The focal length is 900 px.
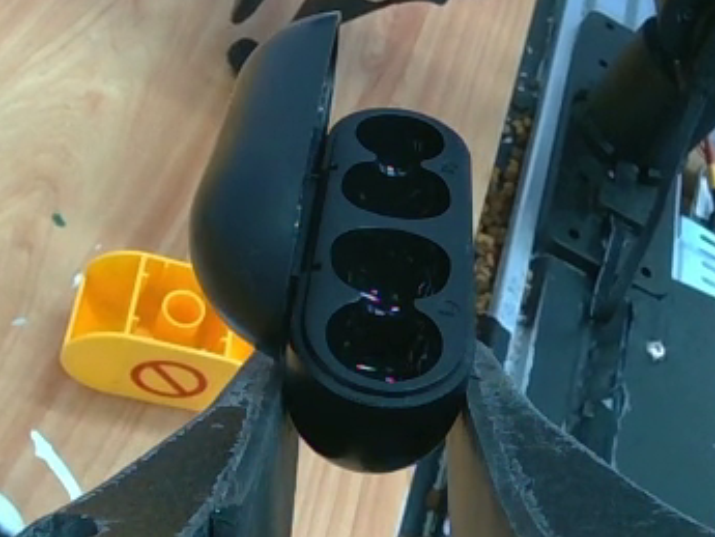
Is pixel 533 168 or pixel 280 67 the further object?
pixel 533 168

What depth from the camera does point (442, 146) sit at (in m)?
0.140

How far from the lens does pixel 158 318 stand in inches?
11.00

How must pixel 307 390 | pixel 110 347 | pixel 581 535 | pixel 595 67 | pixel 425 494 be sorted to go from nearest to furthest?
pixel 581 535
pixel 307 390
pixel 110 347
pixel 425 494
pixel 595 67

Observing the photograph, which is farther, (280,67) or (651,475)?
(651,475)

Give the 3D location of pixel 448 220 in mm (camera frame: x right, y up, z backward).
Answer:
(13, 7, -128)

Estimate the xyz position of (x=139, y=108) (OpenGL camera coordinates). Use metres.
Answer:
(-0.089, 0.066, -0.370)

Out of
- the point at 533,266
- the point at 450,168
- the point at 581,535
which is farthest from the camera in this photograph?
the point at 533,266

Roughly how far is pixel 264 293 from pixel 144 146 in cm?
26.5

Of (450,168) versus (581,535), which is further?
(450,168)

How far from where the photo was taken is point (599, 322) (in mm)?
401

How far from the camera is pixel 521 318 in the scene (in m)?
0.392

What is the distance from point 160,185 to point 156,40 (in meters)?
0.080

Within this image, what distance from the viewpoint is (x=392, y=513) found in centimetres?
31.4

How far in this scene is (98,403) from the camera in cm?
29.5

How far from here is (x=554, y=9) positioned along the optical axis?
0.545m

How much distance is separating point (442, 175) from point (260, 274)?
37mm

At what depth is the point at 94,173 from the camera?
1.126 feet

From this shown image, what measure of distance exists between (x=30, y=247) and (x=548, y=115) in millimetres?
274

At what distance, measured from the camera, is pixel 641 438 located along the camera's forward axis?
0.372 m

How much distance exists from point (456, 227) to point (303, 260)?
2.4 centimetres

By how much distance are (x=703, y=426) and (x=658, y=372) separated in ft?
0.098

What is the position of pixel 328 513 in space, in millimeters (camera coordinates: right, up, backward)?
(-9, -83, -305)
